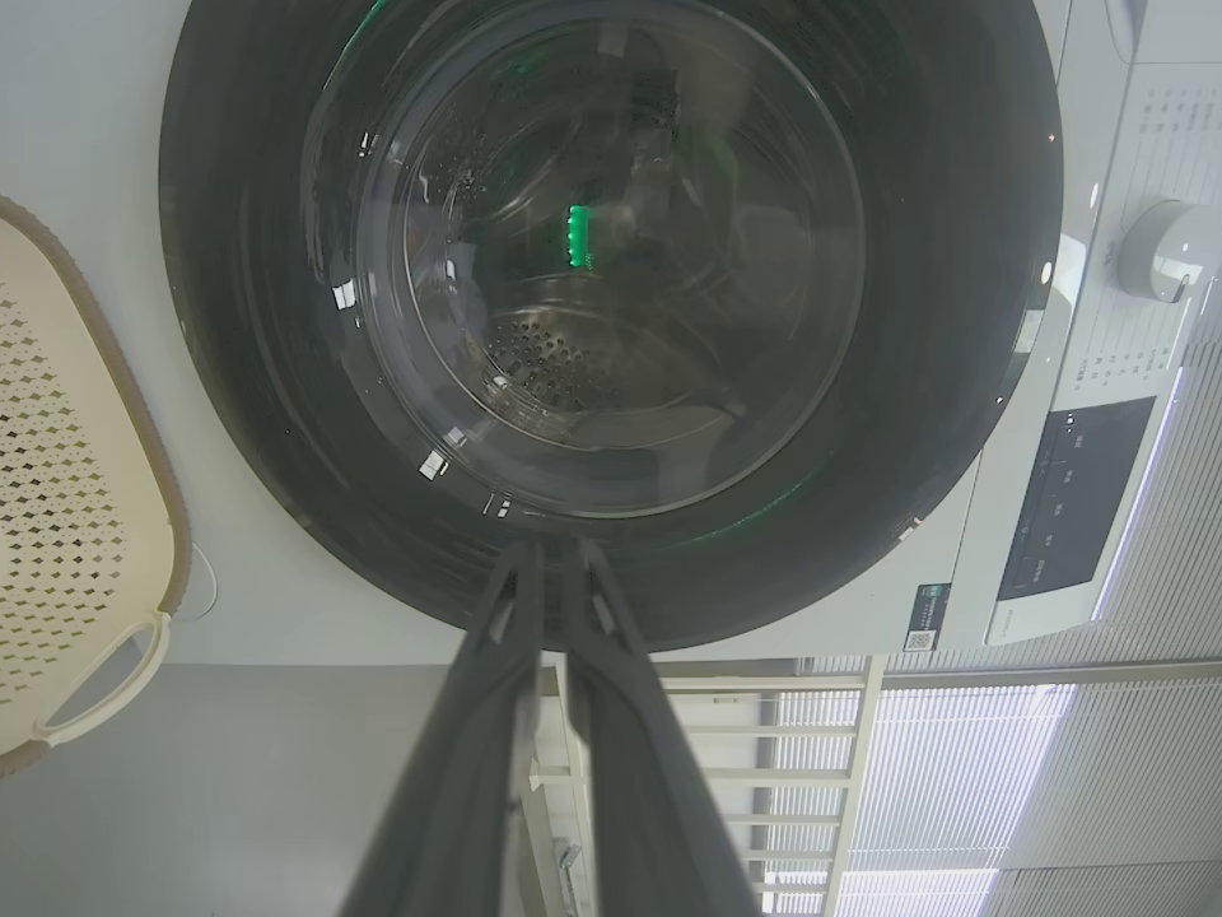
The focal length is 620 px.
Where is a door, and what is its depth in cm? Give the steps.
Pixel: (938, 256)
Edges: (182, 325), (1020, 325)
Apparent span = 1020 - 182 = 838 px
Physical span: about 50.7 cm
Distance from the camera = focal length * physical span / apparent span = 620 * 50.7 / 838 = 37.5 cm
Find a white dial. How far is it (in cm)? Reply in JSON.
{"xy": [1167, 248], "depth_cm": 37.6}
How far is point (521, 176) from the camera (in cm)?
40.2
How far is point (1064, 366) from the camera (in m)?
0.415
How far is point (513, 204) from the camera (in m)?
0.409
